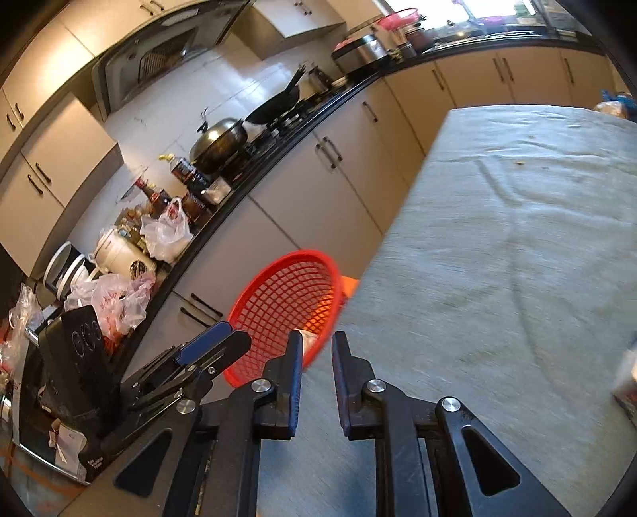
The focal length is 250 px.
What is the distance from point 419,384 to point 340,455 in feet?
0.266

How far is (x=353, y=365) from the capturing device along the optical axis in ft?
0.308

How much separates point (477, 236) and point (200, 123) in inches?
53.59

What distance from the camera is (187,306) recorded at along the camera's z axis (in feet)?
2.240

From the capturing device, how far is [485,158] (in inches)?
9.41

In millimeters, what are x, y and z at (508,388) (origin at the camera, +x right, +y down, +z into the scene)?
(128, 75, 109)

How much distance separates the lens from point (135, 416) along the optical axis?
4.25 inches

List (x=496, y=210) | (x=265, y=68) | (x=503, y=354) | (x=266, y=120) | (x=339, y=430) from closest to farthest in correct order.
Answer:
1. (x=503, y=354)
2. (x=339, y=430)
3. (x=496, y=210)
4. (x=266, y=120)
5. (x=265, y=68)

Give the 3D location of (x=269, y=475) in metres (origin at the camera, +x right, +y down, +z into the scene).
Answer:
(-0.040, 0.182, 0.163)

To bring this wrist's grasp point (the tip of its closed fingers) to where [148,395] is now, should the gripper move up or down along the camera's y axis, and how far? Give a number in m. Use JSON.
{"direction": "down", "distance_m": 0.045}

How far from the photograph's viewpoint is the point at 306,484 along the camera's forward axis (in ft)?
0.470

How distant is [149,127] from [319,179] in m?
0.926

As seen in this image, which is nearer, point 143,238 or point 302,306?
point 302,306

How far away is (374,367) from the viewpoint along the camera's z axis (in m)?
0.183

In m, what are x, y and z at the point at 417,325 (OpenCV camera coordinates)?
(0.084, 0.041, 0.183)

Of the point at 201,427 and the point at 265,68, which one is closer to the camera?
the point at 201,427

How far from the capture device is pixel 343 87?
3.726 ft

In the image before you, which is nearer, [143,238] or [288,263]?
[288,263]

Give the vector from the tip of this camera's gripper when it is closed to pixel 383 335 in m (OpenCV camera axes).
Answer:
(0.058, 0.015, 0.068)

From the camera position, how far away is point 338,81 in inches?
47.80

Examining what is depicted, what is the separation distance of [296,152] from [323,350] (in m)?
0.808

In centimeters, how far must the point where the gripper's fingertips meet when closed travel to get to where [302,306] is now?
29.3

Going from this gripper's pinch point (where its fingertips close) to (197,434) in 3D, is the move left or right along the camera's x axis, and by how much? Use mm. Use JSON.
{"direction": "left", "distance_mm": 39}

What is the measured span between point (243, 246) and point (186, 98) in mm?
988

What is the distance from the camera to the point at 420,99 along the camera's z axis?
1045mm

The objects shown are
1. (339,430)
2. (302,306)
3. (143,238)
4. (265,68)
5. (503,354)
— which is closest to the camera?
(503,354)

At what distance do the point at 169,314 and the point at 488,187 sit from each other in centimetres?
80.7
